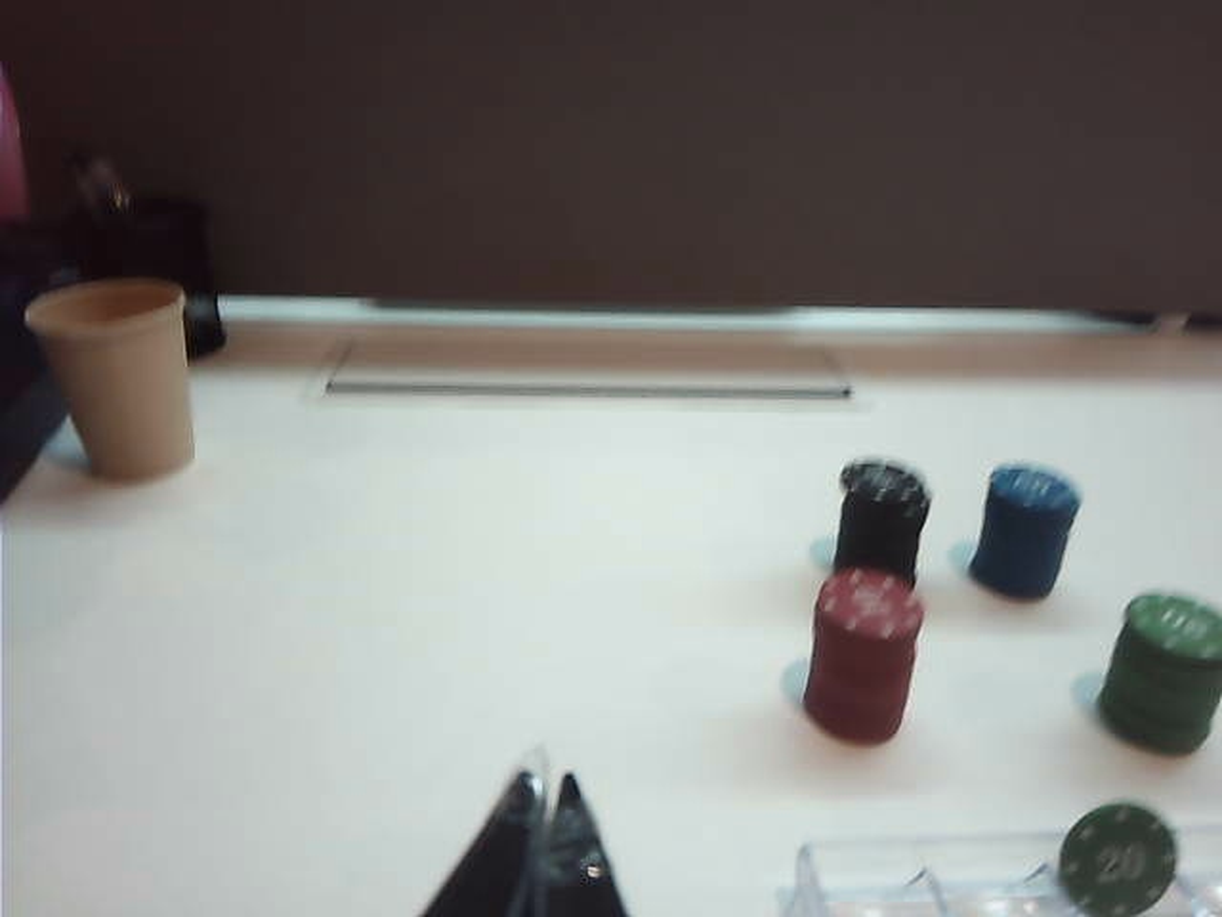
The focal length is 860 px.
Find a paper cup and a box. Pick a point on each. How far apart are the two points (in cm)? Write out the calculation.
Paper cup: pixel (121, 375), depth ≈ 45.4 cm
Box: pixel (917, 885), depth ≈ 28.5 cm
Offset across the image ≈ 40.3 cm
Depth offset = 45.4 - 28.5 = 16.9 cm
Total distance = sqrt(offset across the image^2 + depth offset^2) = sqrt(40.3^2 + 16.9^2) = 43.7 cm
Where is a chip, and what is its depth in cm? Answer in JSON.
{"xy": [1117, 862], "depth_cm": 27.1}
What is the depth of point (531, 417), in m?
0.575
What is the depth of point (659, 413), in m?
0.588
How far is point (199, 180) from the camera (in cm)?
64.2
